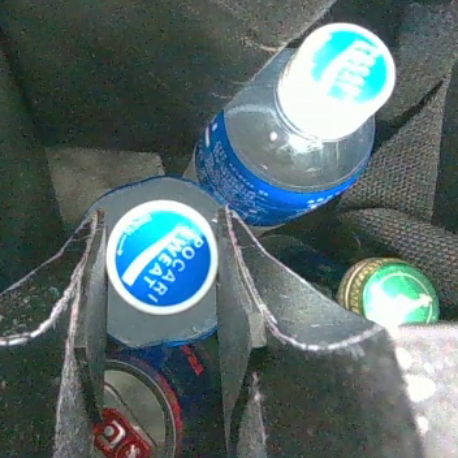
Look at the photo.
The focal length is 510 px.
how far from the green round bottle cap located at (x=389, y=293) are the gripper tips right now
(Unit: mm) The green round bottle cap located at (x=389, y=293) sits 71 millimetres from the gripper's fingertips.
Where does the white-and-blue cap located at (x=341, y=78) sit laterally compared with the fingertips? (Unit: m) To be in line with the white-and-blue cap located at (x=341, y=78), the fingertips should slide 0.050 metres right.
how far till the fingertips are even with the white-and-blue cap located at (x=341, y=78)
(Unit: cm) Along where the gripper points, the separation between its tips and the white-and-blue cap located at (x=341, y=78) is 3.0 centimetres.
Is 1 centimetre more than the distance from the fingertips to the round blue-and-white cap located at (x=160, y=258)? Nope
